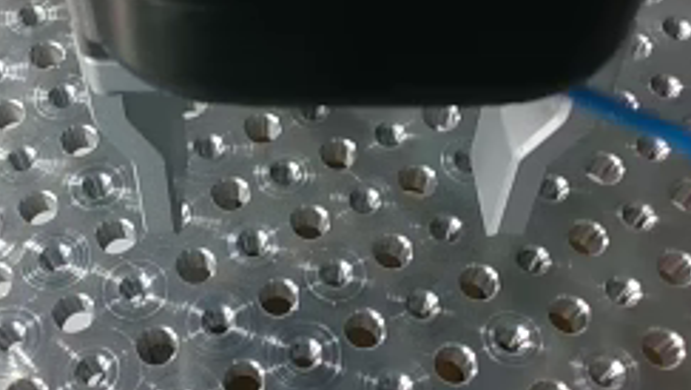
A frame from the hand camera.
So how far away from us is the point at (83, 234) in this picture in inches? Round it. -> It's 8 inches away.
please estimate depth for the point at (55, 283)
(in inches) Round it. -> I'd estimate 7 inches.
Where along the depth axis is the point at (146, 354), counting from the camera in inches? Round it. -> That's 7 inches.
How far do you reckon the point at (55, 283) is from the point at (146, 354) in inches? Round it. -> Roughly 1 inch.
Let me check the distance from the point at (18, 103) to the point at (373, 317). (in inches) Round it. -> About 4 inches.
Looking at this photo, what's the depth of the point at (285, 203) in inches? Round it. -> Somewhere near 8 inches.
